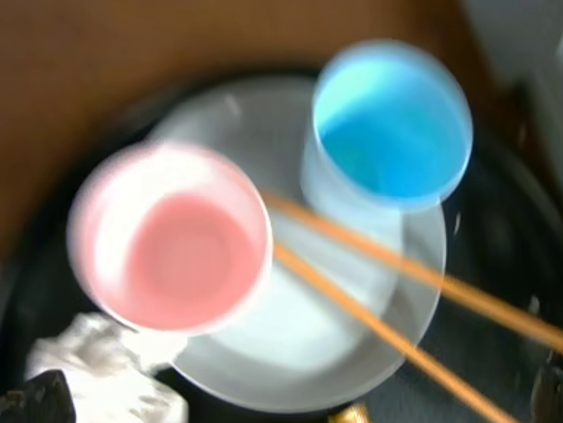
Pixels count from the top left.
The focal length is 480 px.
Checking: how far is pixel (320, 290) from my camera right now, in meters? 0.282 m.
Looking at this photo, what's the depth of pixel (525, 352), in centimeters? 29.2 cm.
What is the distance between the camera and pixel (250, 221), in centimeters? 19.9 cm.
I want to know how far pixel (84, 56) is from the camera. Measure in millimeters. 303 mm.
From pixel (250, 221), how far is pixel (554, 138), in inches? 8.8 in.
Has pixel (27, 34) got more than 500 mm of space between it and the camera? No.
